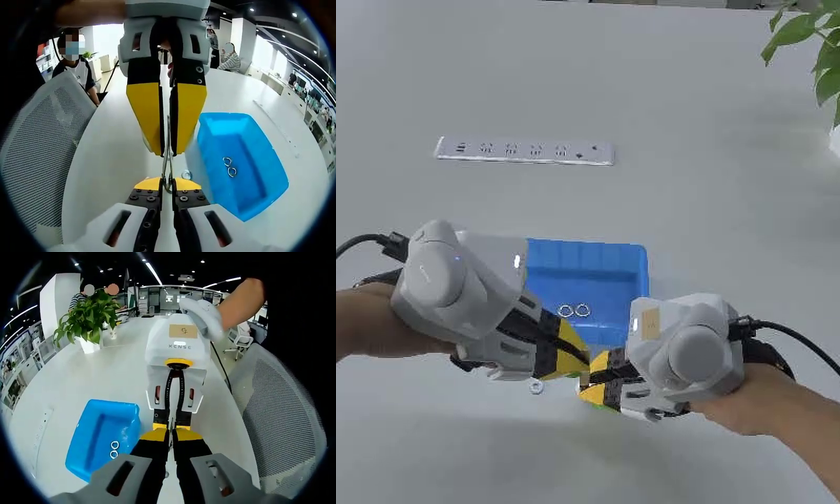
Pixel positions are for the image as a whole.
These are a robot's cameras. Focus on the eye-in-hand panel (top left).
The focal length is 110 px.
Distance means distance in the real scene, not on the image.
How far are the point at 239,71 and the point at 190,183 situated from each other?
90.32 inches

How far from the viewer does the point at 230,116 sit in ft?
0.597

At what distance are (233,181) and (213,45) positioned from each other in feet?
7.107

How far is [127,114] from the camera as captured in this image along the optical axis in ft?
0.825

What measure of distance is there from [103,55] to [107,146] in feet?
13.598

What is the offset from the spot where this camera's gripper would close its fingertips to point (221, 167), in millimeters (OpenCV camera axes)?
(56, -17, -13)

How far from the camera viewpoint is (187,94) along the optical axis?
66mm

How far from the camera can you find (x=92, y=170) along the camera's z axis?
0.475 ft

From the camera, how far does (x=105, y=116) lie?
0.803 feet

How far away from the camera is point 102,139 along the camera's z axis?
194 millimetres

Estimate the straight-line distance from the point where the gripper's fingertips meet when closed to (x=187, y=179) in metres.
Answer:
0.034

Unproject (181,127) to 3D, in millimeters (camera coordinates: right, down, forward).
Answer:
(8, -1, 68)

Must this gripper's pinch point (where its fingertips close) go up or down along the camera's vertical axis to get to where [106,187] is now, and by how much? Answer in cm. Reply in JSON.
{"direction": "down", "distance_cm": 2.5}

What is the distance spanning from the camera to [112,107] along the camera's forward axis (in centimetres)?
27.3

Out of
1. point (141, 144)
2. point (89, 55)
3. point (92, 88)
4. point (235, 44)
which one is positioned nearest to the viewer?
point (141, 144)

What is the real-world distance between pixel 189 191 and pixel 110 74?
153.17 inches

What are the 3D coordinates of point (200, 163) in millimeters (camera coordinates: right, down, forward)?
(50, 56, 168)

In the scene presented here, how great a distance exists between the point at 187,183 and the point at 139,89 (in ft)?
0.300

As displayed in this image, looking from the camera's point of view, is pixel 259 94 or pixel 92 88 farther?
pixel 92 88

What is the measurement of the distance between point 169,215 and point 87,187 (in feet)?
0.428

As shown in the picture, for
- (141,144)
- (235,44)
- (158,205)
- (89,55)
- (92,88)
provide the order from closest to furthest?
(158,205) < (141,144) < (92,88) < (89,55) < (235,44)

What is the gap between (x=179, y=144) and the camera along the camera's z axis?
69 mm

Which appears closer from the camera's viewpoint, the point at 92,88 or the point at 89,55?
the point at 92,88

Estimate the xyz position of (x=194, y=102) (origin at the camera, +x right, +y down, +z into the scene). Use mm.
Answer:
(16, -16, 67)

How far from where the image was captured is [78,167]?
0.142 metres

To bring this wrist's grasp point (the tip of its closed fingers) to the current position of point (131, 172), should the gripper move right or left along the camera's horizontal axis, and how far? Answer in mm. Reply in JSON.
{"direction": "left", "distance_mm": 60}

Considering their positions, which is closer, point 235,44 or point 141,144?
point 141,144
